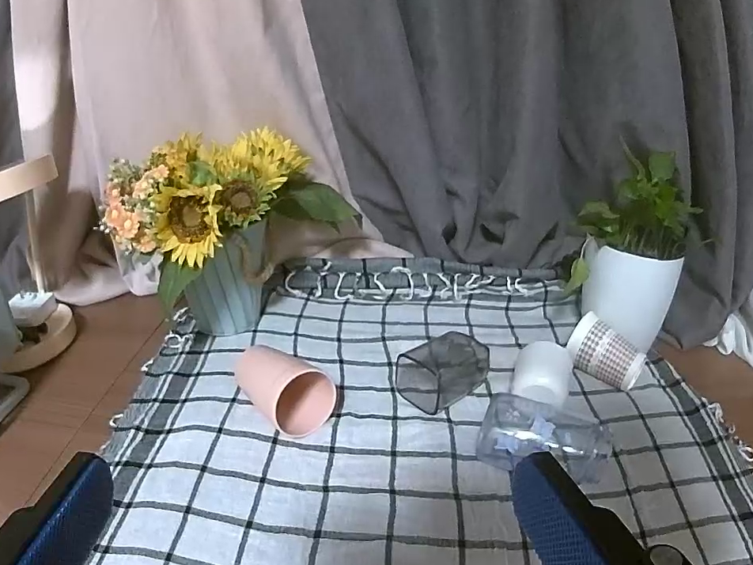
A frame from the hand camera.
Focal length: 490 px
If this photo were printed on thin paper and viewed through the back against a light, would the patterned paper cup seen at (601, 353) appear to the right or left of the lamp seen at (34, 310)?
left
If this photo were rotated a full 360 degrees, would the lamp end up to the right or left of the pink cup seen at (298, 400)?
left
Someone named the side of the pink cup seen at (298, 400) that the patterned paper cup seen at (601, 353) is on and got it wrong. Which side did they name, left or right?
left
